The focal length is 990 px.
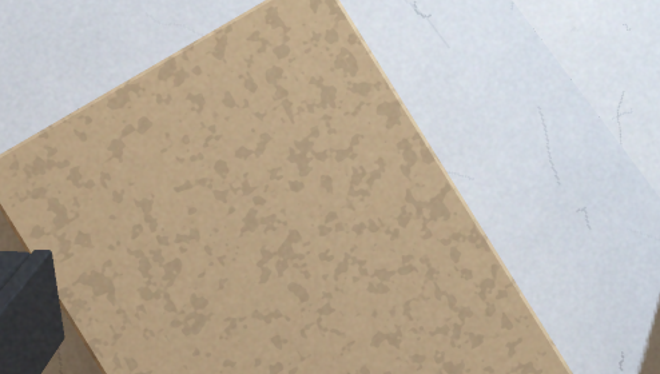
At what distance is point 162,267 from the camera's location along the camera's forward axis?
0.607 ft

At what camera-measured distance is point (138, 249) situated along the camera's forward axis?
0.185 m

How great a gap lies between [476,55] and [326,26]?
4.0 cm

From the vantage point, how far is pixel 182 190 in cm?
18.6

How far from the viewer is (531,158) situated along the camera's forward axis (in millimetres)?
212

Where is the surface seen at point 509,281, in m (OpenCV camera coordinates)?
(0.034, 0.018, 0.186)

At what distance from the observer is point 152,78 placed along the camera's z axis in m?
0.187

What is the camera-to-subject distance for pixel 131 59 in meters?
0.211

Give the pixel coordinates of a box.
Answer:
(291, 271)

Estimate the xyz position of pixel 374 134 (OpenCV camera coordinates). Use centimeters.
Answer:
(0.8, -1.0, 18.7)

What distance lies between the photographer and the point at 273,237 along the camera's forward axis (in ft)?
0.610

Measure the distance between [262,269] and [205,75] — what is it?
0.038 metres

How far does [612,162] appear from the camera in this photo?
0.696ft
